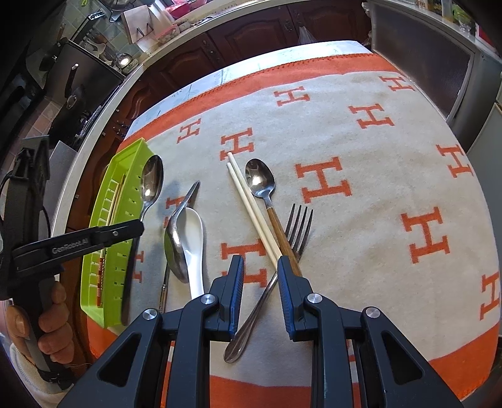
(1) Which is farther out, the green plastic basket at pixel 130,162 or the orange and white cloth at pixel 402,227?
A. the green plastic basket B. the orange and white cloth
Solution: A. the green plastic basket
